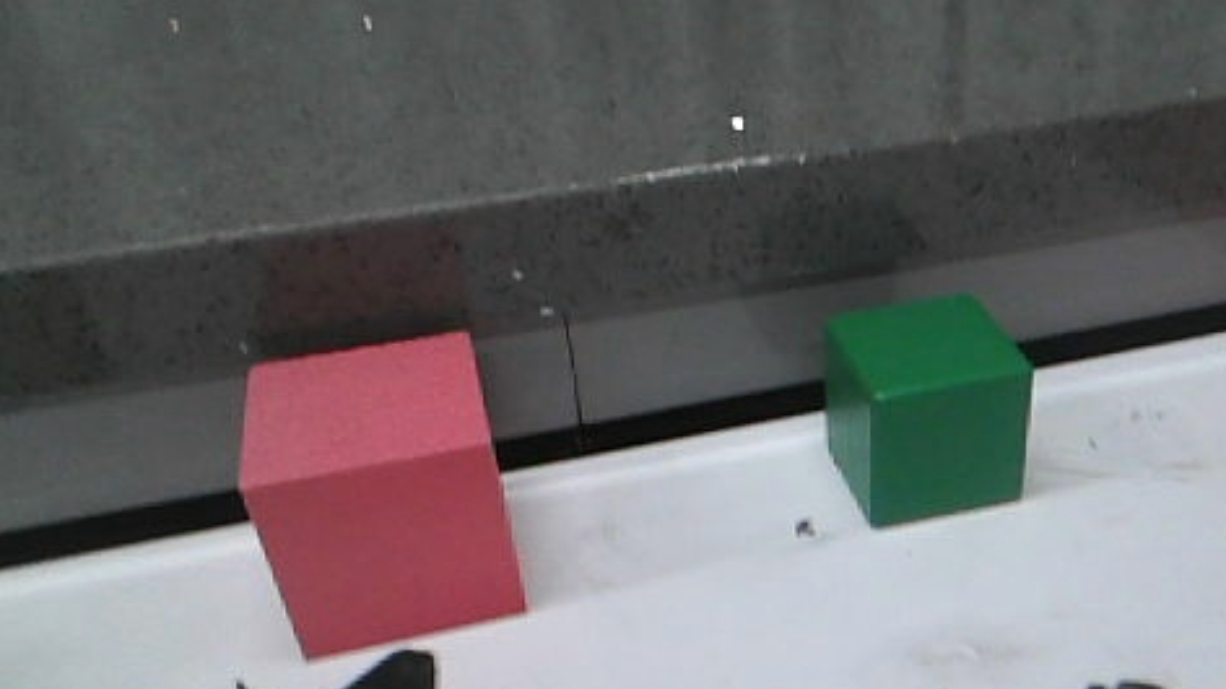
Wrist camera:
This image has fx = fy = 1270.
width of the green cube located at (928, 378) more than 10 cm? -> no
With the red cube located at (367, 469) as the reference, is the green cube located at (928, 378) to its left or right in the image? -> right
